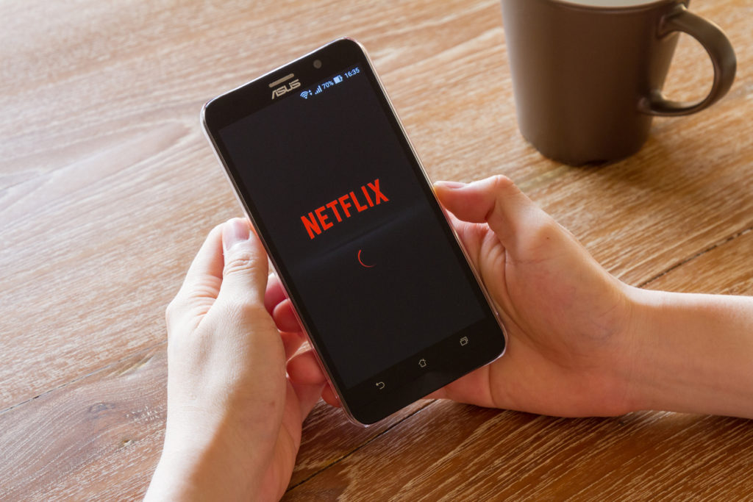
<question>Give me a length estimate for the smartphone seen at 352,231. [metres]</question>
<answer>My estimate is 0.160 metres.</answer>
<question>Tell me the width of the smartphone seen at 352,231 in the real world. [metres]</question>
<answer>Around 0.078 metres, I'd say.</answer>
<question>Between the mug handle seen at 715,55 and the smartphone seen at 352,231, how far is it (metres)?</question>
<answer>Around 0.185 metres.</answer>
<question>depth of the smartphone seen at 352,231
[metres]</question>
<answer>I'd estimate 0.496 metres.</answer>
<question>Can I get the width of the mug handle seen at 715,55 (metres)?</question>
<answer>Something like 0.039 metres.</answer>
